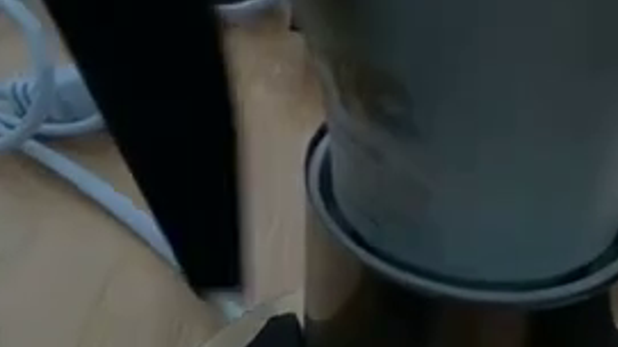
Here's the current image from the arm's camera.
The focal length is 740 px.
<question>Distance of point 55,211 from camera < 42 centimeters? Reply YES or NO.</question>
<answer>YES</answer>
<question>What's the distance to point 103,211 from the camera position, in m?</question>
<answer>~0.195 meters</answer>
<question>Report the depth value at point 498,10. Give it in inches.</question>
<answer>~1.9 inches</answer>
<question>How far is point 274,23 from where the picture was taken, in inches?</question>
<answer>~11.4 inches</answer>
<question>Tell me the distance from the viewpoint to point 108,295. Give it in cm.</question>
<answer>~17.1 centimeters</answer>
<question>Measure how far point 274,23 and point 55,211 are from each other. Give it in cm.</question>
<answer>~12.7 centimeters</answer>
